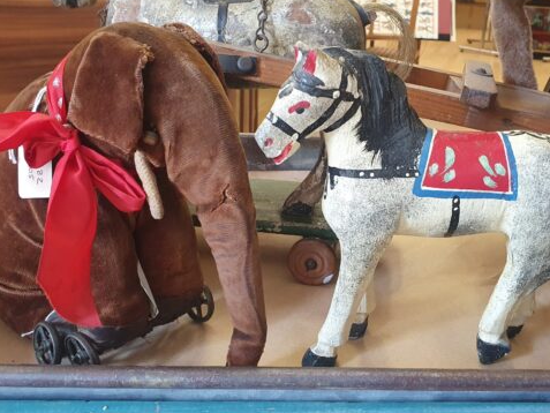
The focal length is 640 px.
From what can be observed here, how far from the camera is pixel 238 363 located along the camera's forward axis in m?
0.76

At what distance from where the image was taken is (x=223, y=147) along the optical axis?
677 millimetres

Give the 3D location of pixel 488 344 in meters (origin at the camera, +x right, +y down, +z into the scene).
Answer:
(0.30, 0.20, 0.91)

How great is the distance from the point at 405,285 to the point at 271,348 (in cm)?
32

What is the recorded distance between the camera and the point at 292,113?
729 mm

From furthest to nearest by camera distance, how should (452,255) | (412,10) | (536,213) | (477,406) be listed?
(412,10), (452,255), (536,213), (477,406)

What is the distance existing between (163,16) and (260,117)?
1.11 metres

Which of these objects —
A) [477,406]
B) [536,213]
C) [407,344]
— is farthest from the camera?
[407,344]

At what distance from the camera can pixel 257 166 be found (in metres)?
1.56

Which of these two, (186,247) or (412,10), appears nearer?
(186,247)

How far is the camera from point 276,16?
108 centimetres

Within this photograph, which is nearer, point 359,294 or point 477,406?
point 477,406

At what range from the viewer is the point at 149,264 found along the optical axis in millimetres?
884

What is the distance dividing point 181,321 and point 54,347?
22cm

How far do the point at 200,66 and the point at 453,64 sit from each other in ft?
8.00

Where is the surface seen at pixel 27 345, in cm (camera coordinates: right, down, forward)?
(-36, 20, 94)

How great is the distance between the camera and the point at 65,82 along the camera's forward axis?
72 centimetres

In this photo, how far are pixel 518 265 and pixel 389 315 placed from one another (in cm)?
27

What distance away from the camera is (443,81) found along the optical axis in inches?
48.4

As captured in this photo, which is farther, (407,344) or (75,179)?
(407,344)

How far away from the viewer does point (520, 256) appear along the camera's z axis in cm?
83

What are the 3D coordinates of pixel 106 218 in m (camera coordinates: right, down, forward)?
(-0.20, 0.01, 0.78)

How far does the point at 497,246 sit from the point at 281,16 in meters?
0.64
